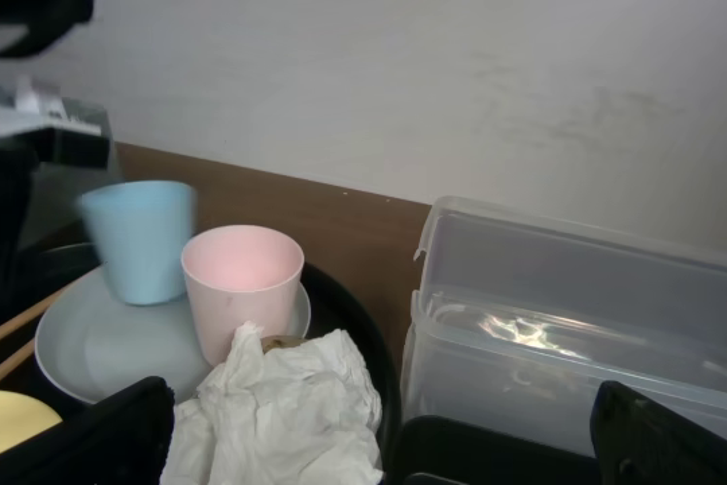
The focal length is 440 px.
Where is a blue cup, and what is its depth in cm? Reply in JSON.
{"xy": [136, 213], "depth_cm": 33.2}
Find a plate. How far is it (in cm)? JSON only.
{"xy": [109, 342], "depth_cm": 31.6}
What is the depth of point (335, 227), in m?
0.535
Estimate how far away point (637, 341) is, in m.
0.399
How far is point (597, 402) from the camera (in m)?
0.093
